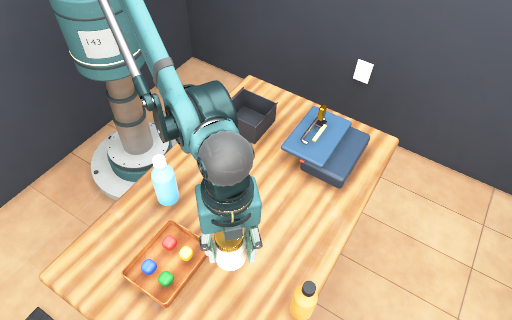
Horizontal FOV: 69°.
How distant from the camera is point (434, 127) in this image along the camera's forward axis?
2.079 meters

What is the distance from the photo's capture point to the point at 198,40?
2.654 meters

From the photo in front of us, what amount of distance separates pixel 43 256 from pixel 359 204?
151.7 centimetres

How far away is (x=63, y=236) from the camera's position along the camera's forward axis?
1.847m

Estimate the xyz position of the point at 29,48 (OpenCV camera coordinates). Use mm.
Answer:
(-1023, -504, 1698)

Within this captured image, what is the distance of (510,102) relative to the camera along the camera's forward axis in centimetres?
176.9

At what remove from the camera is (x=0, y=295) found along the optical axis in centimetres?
165.8

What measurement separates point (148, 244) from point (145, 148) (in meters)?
1.110

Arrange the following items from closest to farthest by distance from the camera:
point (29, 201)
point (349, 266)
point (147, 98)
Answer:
point (147, 98) → point (349, 266) → point (29, 201)

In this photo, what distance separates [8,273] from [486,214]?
2393 millimetres

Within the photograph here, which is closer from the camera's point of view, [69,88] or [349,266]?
[349,266]

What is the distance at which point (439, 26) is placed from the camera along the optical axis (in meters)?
1.719

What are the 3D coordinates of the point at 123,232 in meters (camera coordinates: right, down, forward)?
(-0.349, 0.191, 0.990)

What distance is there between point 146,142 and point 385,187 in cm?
132.3

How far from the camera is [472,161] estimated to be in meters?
2.090

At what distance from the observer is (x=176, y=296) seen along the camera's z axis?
88.2 cm

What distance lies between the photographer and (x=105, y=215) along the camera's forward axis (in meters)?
1.020

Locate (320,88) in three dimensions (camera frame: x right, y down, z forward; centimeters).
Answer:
(40.1, -44.5, 233.8)

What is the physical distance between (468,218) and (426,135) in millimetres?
498

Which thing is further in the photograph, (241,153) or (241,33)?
(241,33)

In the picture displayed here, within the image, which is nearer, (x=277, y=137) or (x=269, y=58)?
(x=277, y=137)

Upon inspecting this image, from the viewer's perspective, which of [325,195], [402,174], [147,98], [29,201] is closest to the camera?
[147,98]

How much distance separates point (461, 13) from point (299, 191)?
1189 millimetres
